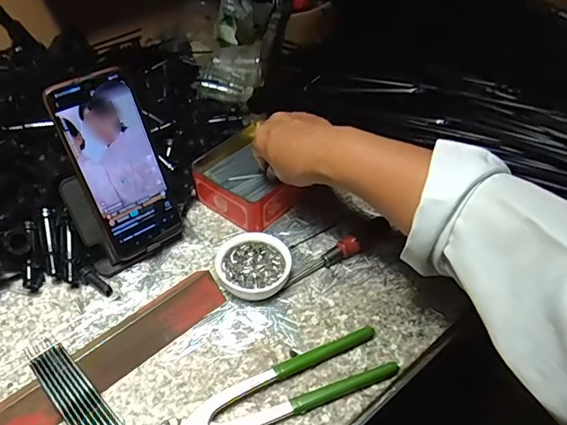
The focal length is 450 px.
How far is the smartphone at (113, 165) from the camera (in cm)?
42.9
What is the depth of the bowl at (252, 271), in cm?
45.0
